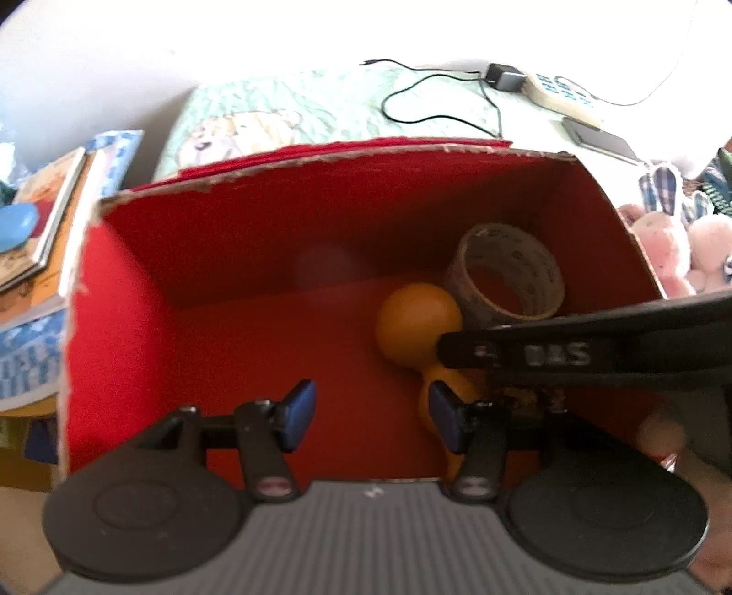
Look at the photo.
Prompt: In this picture, how far from the camera is the spot at (286, 254)?
Response: By my estimate, the spot at (286, 254) is 0.212 m from the camera.

Prompt: Tell me the distance from the camera to the spot at (417, 406).
Response: The z-distance from the camera to the spot at (417, 406) is 0.229 m.

Prompt: Which is nearer to us in this shot, the spot at (552, 457) or the spot at (365, 464)?
Response: Weighing the spot at (552, 457) against the spot at (365, 464) for camera distance, the nearer is the spot at (552, 457).

